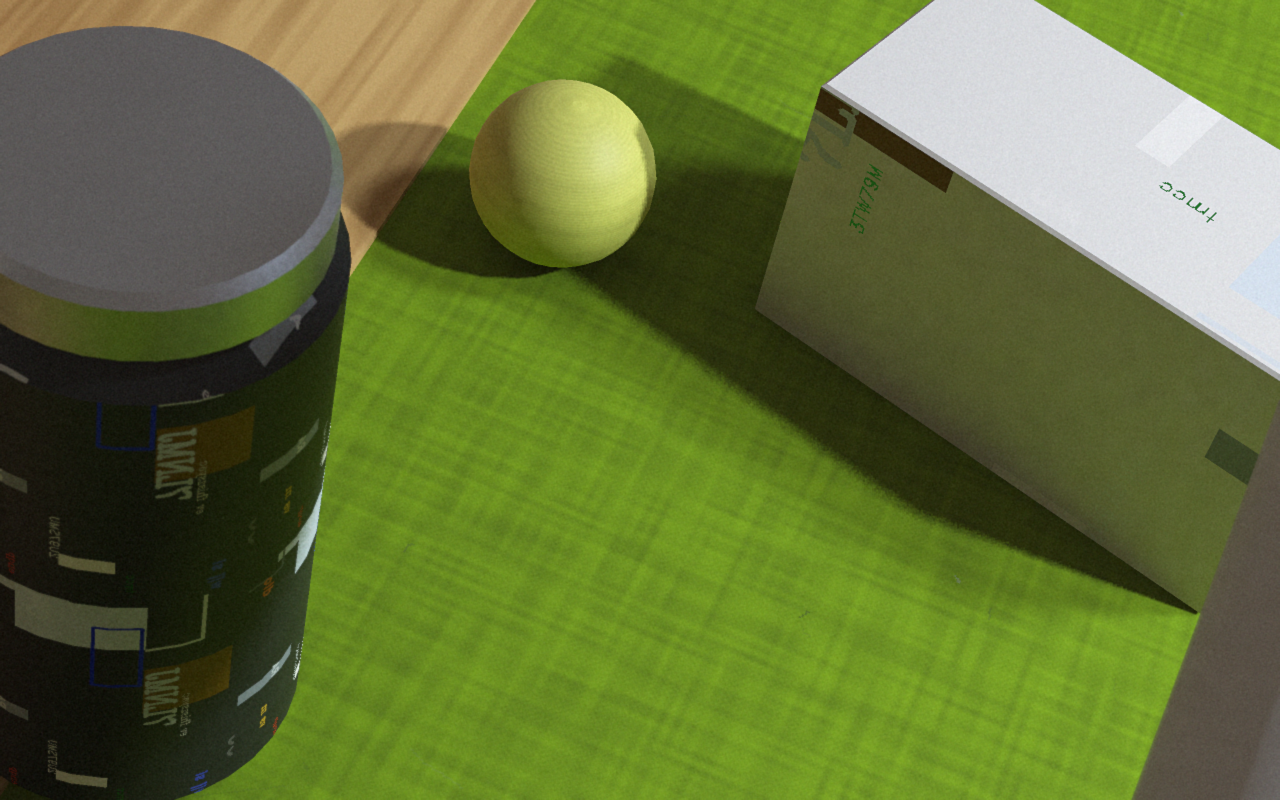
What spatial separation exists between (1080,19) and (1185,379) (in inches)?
7.70

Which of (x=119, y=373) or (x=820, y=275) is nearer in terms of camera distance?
(x=119, y=373)

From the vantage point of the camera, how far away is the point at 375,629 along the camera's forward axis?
52.3 cm

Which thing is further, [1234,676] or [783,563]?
[783,563]

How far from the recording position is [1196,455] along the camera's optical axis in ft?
1.770

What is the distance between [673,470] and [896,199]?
0.251ft

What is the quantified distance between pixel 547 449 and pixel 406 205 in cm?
7.9

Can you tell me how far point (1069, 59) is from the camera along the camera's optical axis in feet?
1.873

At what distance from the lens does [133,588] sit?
42.8cm

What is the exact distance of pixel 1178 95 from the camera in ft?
1.867

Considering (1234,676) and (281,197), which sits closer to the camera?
(1234,676)

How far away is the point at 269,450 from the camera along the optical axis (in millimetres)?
417

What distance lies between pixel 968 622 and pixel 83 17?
260 millimetres

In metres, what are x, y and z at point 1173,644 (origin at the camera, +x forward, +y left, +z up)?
(0.557, -0.115, -0.053)

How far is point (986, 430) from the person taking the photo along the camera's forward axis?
1.886 ft

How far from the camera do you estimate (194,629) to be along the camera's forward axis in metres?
0.442

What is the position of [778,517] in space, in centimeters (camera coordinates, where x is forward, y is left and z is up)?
(56.2, -3.0, -2.6)
